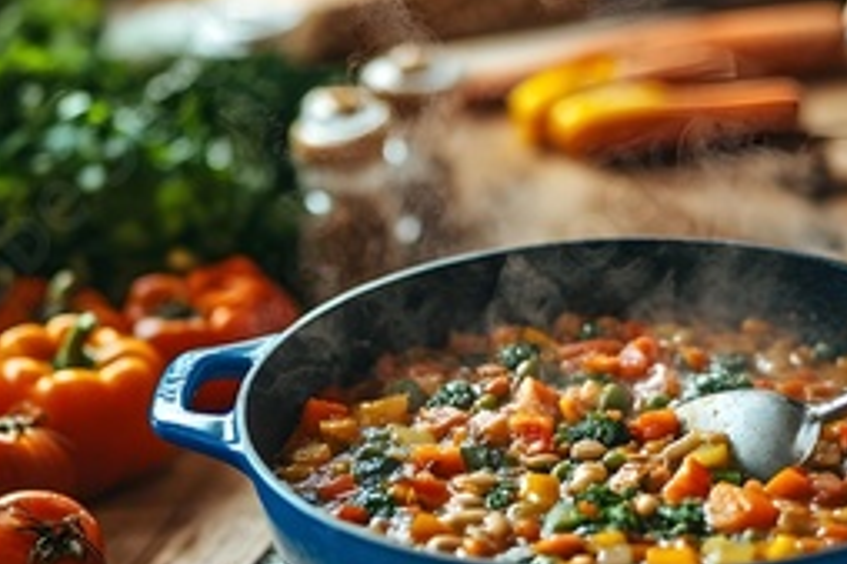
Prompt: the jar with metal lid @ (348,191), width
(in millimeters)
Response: 48 millimeters

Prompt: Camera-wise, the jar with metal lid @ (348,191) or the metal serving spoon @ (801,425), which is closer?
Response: the metal serving spoon

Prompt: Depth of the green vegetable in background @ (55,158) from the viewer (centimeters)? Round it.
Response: 166 centimeters

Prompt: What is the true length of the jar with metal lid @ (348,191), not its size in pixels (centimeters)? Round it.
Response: 10 centimeters

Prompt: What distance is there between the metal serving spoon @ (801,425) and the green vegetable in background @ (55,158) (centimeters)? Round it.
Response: 47 centimeters

